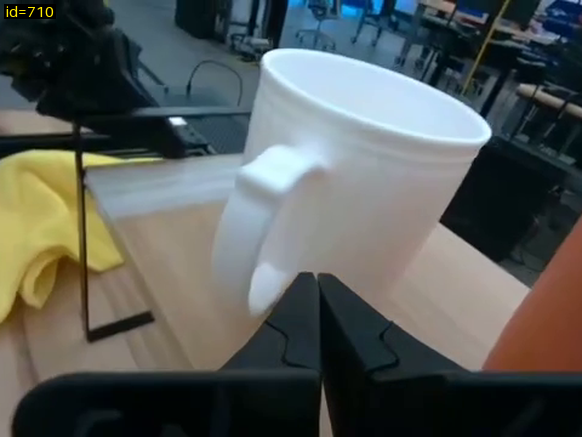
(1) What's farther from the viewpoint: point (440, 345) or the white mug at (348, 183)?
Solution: point (440, 345)
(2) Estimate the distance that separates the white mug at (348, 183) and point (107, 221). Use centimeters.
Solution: roughly 12.7 centimetres
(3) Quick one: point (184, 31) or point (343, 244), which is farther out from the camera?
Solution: point (184, 31)
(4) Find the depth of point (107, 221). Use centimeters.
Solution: roughly 19.1 centimetres
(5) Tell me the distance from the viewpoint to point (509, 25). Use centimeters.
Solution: roughly 265.5 centimetres
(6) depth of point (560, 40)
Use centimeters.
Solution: roughly 259.8 centimetres
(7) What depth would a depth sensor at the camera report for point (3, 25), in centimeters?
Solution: roughly 15.0 centimetres
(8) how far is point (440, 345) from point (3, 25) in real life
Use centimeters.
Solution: roughly 22.4 centimetres
